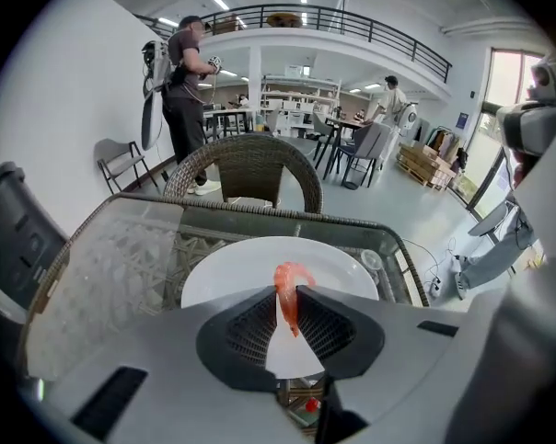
ok so the spot at column 363, row 190 and the spot at column 310, row 150, which one is further away from the camera in this shot
the spot at column 310, row 150
Point to a white plate, then give the depth in m.
column 219, row 274, 0.13 m
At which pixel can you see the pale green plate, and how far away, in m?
not in view
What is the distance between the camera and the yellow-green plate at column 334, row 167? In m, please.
yellow-green plate not visible
